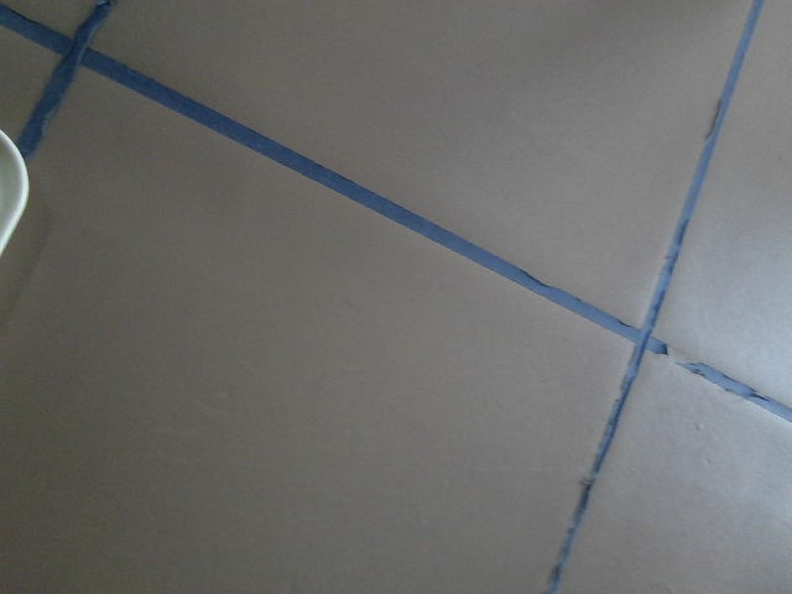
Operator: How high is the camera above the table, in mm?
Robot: 332 mm
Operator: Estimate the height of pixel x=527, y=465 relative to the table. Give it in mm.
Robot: 0 mm
